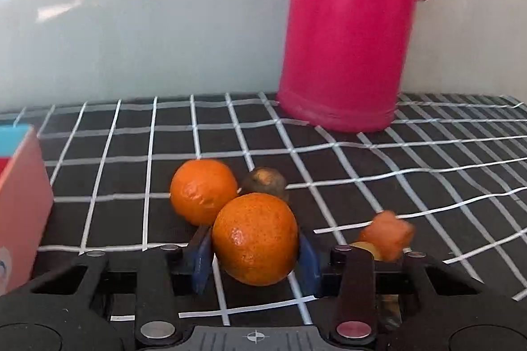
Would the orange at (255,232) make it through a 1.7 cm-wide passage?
no
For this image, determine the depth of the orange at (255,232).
12 cm from the camera.
